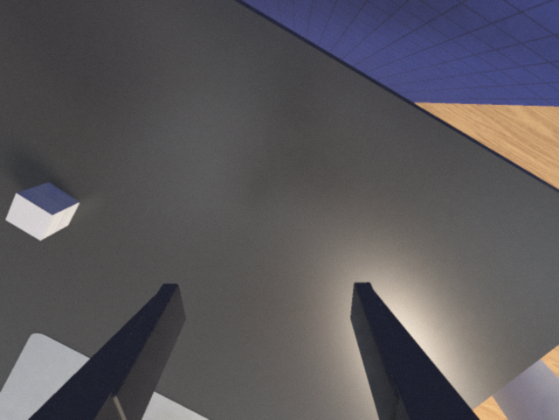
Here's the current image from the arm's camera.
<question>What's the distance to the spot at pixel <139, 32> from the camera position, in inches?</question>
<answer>5.2 in from the camera.</answer>
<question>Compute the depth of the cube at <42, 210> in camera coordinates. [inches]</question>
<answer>The cube at <42, 210> sits about 5.9 in away.</answer>
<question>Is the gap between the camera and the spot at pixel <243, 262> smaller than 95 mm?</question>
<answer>nope</answer>
